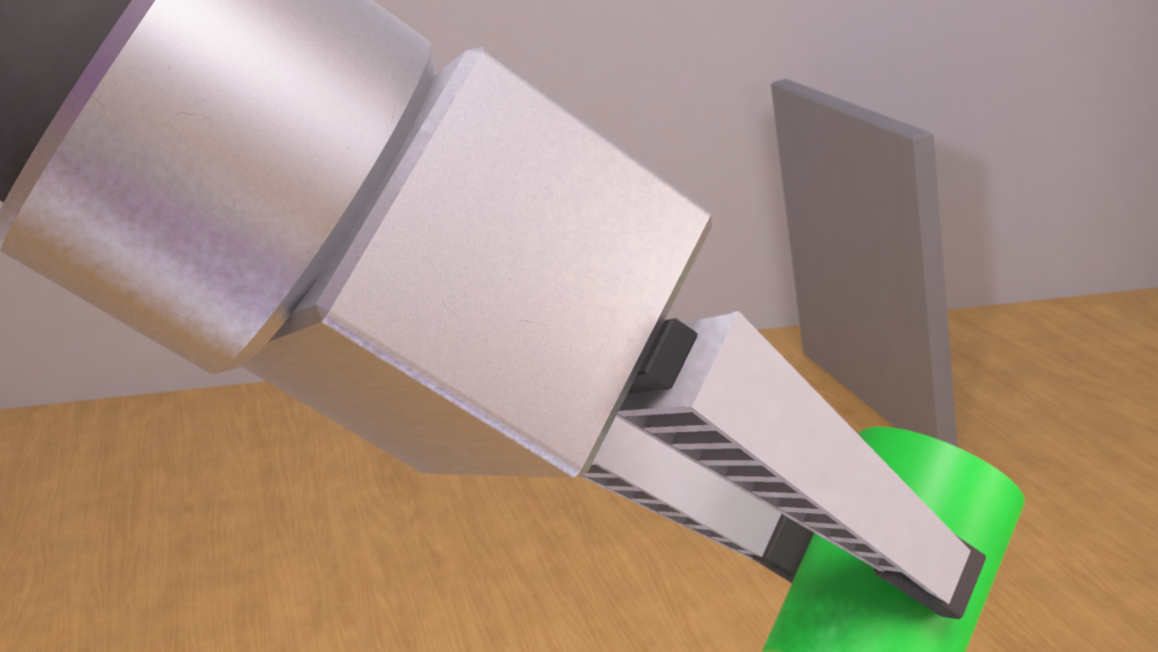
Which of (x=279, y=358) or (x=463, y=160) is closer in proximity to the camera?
(x=463, y=160)

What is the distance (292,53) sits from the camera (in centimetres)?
22.0

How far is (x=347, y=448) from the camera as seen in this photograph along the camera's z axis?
2.396 meters

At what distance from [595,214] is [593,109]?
2.245 meters

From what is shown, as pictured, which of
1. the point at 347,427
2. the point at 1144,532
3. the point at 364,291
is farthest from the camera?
the point at 1144,532

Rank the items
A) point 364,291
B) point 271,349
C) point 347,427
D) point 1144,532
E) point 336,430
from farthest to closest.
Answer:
point 336,430 → point 1144,532 → point 347,427 → point 271,349 → point 364,291

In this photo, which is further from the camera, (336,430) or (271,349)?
(336,430)

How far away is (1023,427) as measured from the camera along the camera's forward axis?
2.052m

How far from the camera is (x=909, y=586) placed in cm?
27.3

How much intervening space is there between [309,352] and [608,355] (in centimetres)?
5.2

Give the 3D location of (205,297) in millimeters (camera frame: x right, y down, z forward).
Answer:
(-61, -5, 225)

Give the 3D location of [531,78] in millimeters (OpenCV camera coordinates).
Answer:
(-85, -442, 2440)

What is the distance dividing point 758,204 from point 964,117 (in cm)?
38.5

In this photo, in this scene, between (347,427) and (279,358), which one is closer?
(279,358)

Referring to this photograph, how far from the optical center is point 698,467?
0.310 meters

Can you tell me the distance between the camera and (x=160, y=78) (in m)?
0.210

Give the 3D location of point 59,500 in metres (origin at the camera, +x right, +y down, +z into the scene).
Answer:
(-0.910, 0.307, 2.398)

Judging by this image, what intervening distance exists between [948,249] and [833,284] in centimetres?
36.5

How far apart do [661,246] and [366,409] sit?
0.068 m

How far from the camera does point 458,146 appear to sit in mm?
224

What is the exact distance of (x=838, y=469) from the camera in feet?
0.822

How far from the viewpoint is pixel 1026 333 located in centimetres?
235.1
